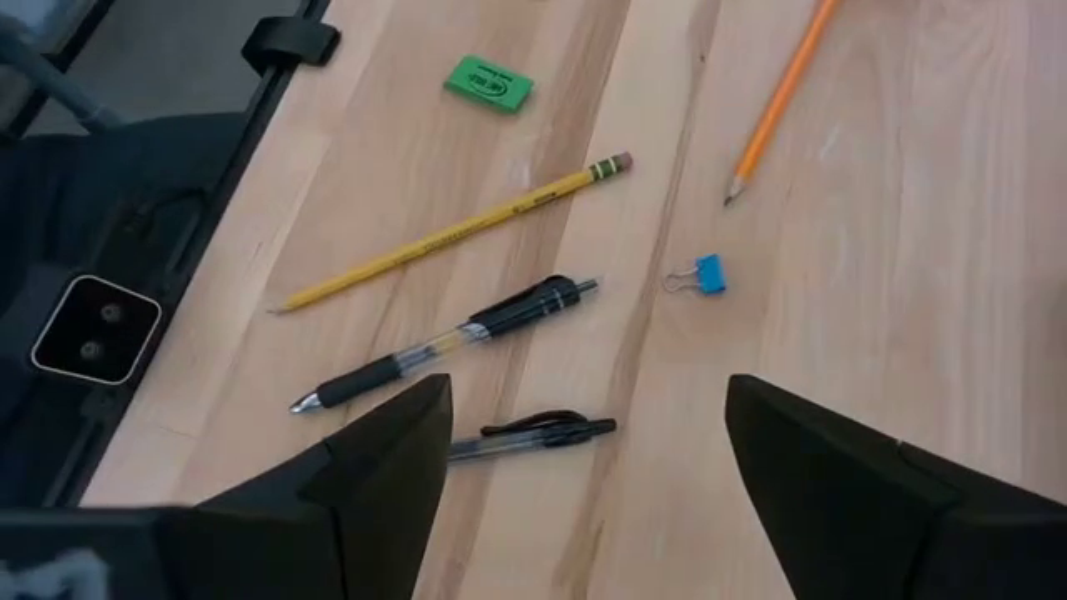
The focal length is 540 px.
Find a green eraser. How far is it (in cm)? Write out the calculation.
Position in the image: (492, 82)
Edges: (481, 104), (496, 65)
Size in the image = √((496 − 481)² + (104 − 65)²) = 42 px
True size ≈ 2.3 cm
Depth = focal length × true size ÷ size in the image = 540 × 2.3 ÷ 42 = 29.6 cm
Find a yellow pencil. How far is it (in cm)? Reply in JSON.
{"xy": [450, 234], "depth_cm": 25.5}
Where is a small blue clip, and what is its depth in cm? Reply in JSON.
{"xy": [706, 274], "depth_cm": 23.0}
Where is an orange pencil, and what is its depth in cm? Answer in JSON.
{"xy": [781, 100], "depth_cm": 25.1}
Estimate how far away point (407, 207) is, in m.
0.270
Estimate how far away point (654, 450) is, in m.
0.213
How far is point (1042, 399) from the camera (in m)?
0.198
